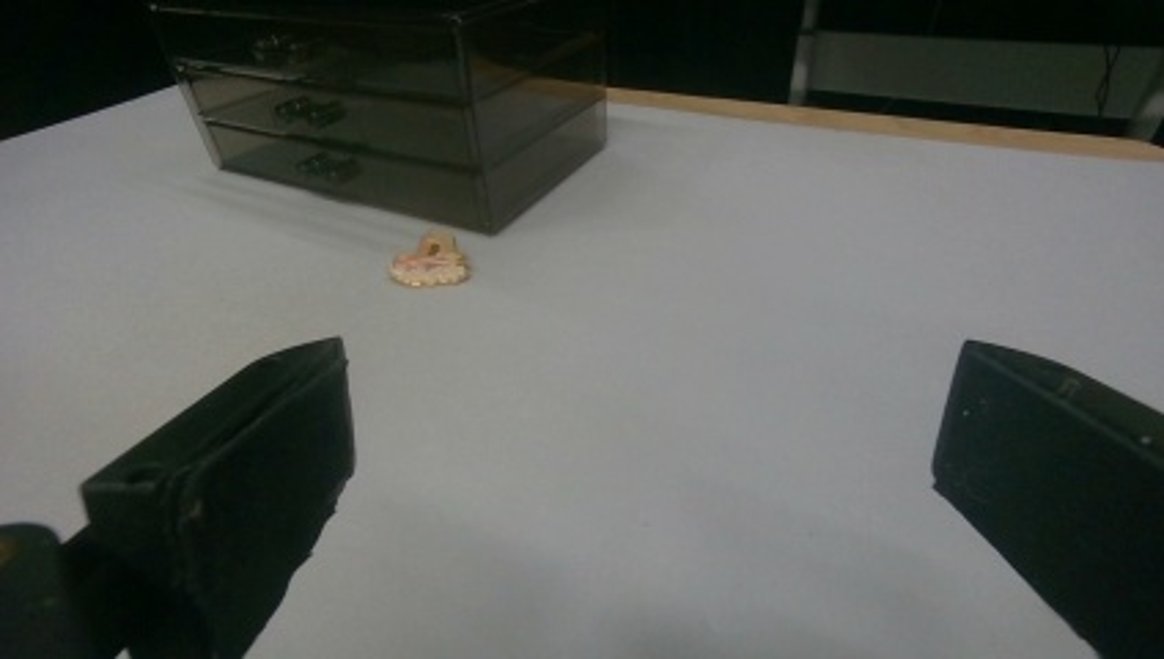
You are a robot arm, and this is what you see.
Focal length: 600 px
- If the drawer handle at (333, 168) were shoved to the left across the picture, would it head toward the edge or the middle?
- The edge.
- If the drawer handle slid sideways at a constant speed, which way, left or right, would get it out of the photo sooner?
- Left.
